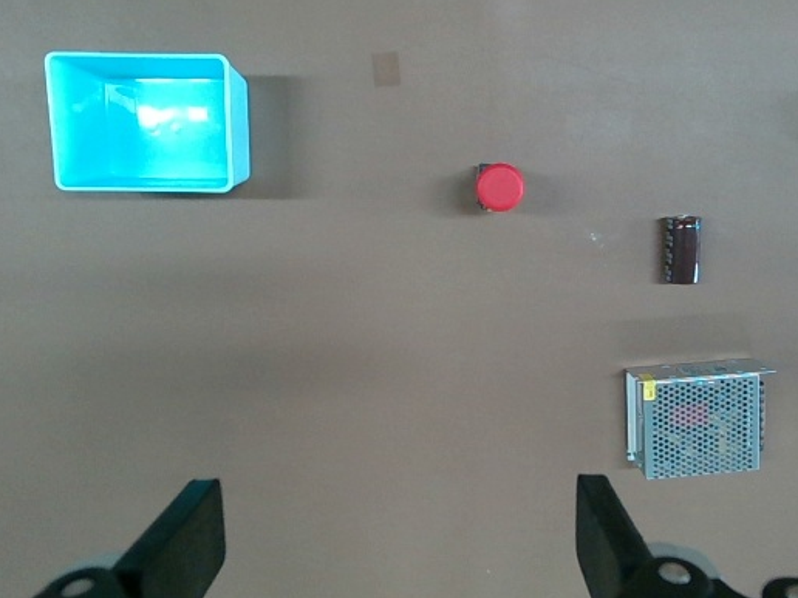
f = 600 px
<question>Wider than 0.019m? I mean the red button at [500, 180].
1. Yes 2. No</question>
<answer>1</answer>
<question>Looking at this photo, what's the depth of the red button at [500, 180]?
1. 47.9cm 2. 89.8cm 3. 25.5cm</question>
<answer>1</answer>
